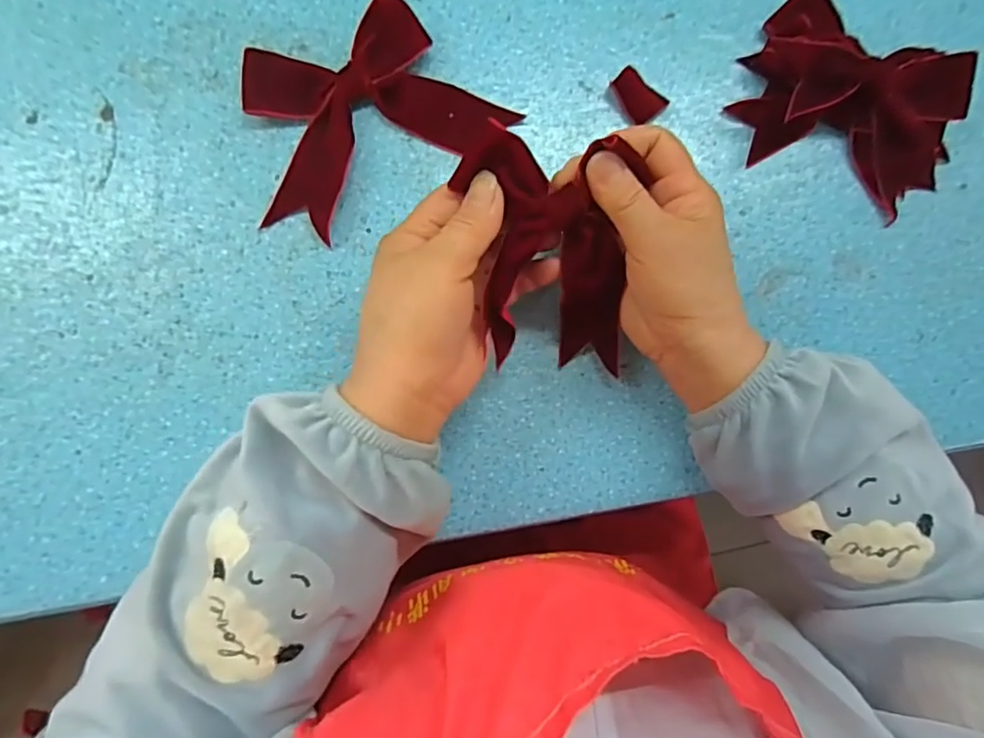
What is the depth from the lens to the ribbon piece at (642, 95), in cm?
35.8
